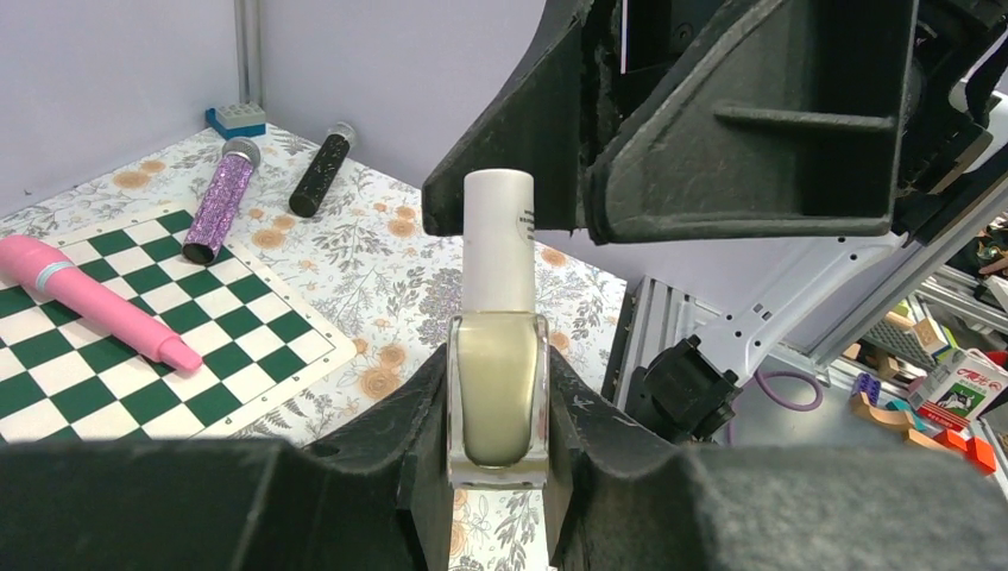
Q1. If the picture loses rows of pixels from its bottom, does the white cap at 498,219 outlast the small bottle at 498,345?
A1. yes

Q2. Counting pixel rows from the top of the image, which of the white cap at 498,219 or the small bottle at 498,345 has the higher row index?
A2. the small bottle

